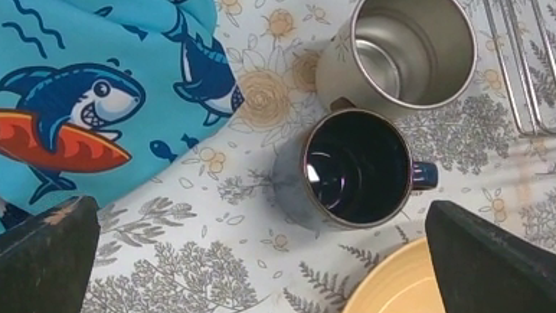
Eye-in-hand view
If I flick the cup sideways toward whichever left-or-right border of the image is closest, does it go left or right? right
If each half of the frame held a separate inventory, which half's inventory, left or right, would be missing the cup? left
